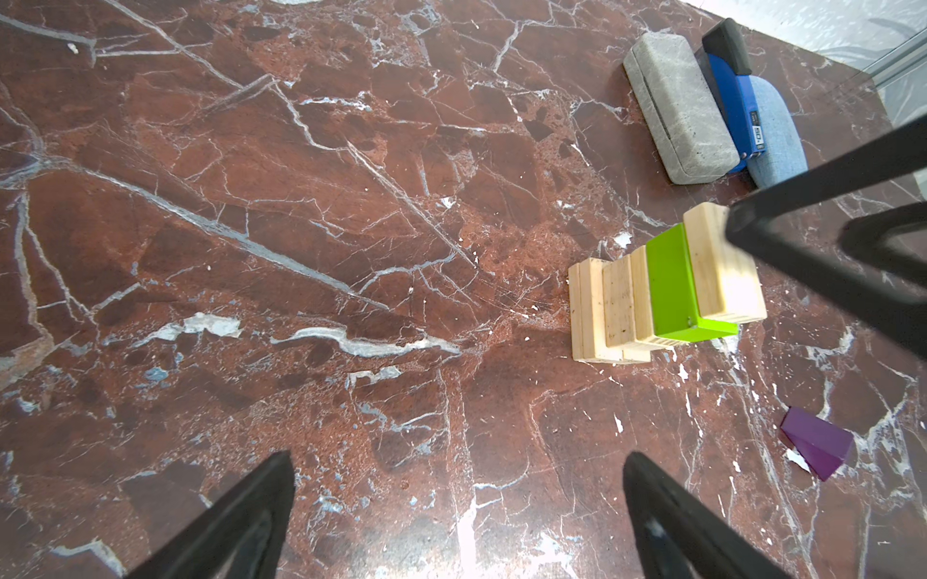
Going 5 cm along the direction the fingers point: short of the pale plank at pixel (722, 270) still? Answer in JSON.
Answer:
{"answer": true}
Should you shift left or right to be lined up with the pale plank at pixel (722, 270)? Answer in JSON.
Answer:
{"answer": "right"}
